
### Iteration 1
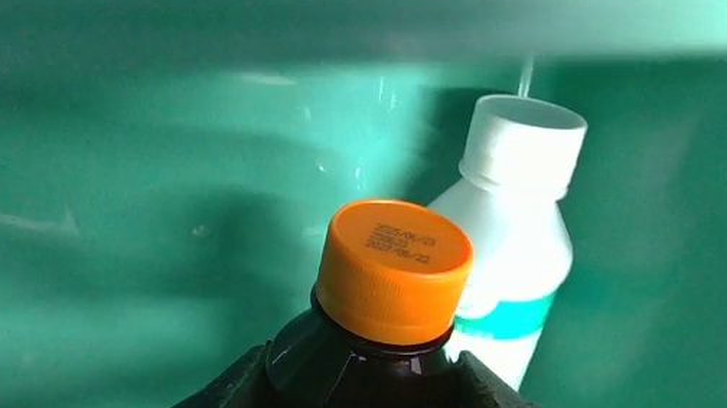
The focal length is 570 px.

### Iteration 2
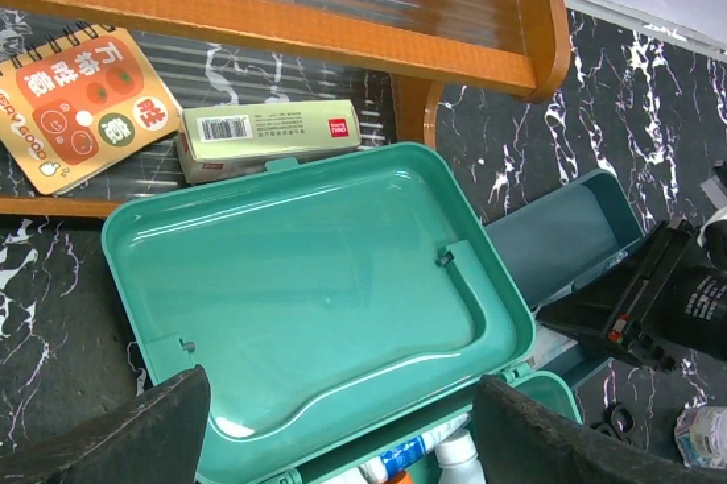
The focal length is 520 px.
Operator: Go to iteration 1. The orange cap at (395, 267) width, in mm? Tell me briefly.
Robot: Something like 27 mm.
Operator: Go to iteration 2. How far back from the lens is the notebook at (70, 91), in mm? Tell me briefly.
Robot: Roughly 323 mm from the viewpoint.
